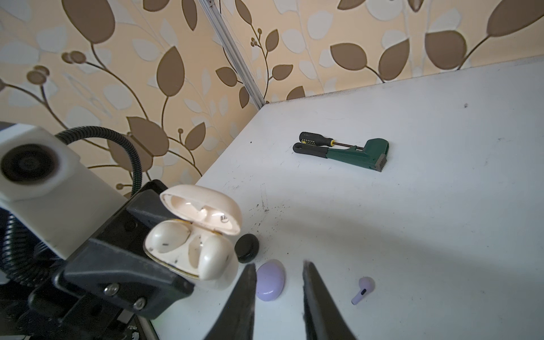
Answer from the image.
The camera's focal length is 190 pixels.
Operator: Which half of the photo should I crop off to keep the white earbud near [169, 235], right or left?
Robot: Right
Operator: To push the lid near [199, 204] toward the gripper, which side of it should your hand go on, right or left, as seen from the camera?
Robot: Left
Operator: Should a hand pushing the lid toward the gripper rest on its right side, camera's view?
Robot: No
